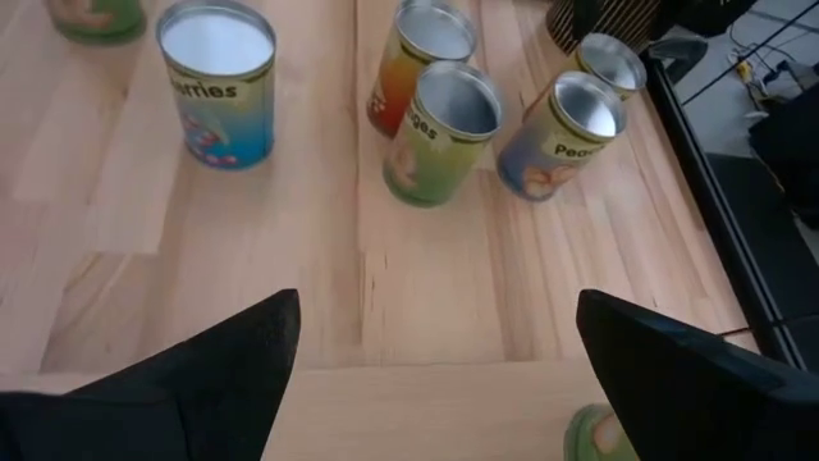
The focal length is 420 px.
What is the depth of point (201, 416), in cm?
6.3
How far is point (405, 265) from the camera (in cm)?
32.8
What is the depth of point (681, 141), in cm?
49.1
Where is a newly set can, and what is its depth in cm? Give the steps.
Pixel: (567, 129)
Edges: (535, 113), (585, 163)
Apparent size = sqrt((585 - 535)^2 + (163 - 113)^2) = 71 px
True size ≈ 5.8 cm
Distance from the camera = focal length * true size / apparent size = 420 * 5.8 / 71 = 34.3 cm
